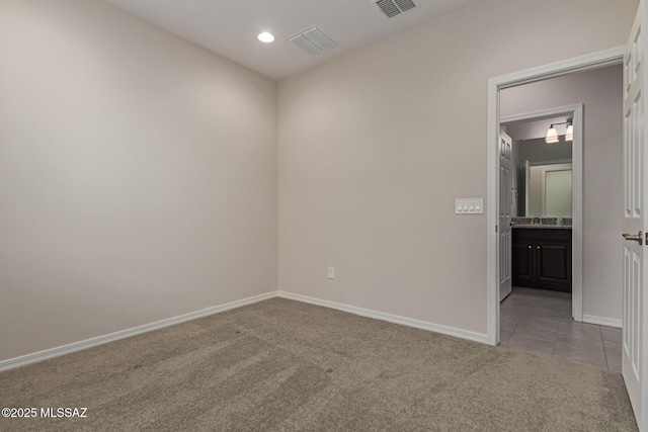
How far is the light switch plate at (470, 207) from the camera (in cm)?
264.6
